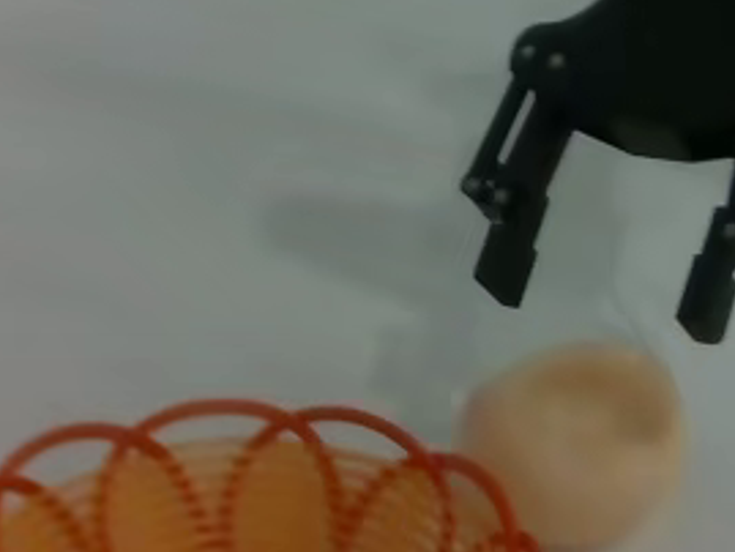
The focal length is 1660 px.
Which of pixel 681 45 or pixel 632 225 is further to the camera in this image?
pixel 632 225

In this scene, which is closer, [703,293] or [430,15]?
[703,293]

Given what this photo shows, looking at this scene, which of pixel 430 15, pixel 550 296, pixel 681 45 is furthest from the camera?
pixel 430 15

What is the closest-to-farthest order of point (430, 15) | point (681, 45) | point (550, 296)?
point (681, 45) → point (550, 296) → point (430, 15)

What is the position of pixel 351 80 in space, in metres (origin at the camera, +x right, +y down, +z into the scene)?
(-0.007, -0.086, 0.734)

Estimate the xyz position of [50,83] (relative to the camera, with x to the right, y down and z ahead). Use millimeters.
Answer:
(-132, -80, 701)

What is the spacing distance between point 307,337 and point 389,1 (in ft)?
1.05

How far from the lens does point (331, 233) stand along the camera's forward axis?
2.009 ft

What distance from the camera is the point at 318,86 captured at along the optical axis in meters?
0.73

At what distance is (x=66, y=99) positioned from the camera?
0.69 m

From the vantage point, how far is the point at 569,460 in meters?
0.47

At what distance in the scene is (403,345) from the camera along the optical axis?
1.805 ft

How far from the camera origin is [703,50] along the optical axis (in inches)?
17.28

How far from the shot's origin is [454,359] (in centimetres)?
54.7

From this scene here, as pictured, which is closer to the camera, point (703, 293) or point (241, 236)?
point (703, 293)

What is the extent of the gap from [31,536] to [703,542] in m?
0.19

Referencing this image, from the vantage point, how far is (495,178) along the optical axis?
467 mm

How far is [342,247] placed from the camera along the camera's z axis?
1.978 feet

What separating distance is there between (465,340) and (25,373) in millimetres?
144

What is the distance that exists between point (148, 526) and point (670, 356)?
214mm

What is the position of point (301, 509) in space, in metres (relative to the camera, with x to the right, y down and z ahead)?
(-0.017, 0.060, 0.425)

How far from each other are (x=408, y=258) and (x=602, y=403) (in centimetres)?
14.1
